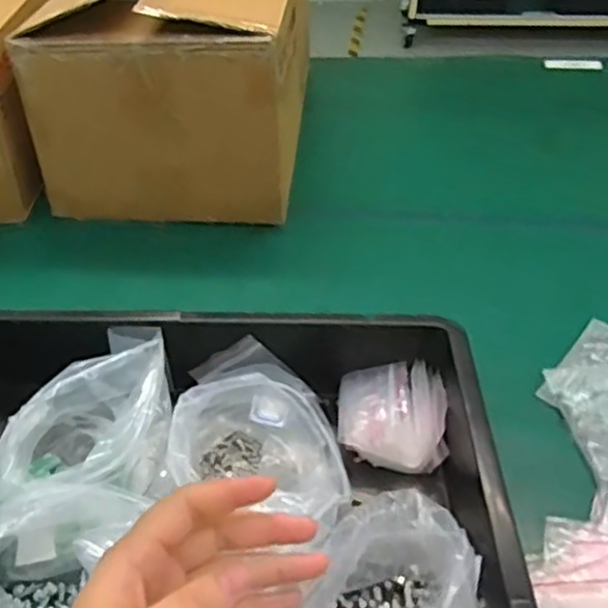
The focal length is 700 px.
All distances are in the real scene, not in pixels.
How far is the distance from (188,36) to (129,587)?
547 mm

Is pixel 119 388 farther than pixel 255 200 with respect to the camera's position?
No

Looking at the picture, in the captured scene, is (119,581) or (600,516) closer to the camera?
(119,581)

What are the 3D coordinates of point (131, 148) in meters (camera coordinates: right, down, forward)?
(-0.197, -0.178, 0.774)

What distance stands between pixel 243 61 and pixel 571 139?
54.7 cm

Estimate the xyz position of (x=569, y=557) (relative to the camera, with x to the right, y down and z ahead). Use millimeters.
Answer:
(168, 161, 489)

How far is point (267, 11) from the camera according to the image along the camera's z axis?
72.4cm

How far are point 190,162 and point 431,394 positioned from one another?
38.7 cm

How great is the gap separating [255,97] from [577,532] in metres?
0.48

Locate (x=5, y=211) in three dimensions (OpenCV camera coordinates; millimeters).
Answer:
(-379, -119, 851)

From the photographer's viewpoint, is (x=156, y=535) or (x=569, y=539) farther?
(x=569, y=539)

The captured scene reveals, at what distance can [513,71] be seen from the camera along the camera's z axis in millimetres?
1187

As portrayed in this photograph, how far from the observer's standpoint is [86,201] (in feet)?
2.73

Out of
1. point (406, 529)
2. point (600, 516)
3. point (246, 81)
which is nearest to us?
point (406, 529)

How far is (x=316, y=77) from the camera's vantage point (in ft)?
3.83

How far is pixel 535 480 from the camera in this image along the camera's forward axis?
1.989 feet

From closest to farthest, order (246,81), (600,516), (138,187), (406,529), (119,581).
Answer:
(119,581) < (406,529) < (600,516) < (246,81) < (138,187)

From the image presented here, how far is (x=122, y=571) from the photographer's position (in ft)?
1.04

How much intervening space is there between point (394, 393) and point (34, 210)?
0.54m

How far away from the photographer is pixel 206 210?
0.83 meters

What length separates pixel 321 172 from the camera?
36.55 inches

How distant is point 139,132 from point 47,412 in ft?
1.18

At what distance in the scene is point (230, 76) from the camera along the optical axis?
0.70 m
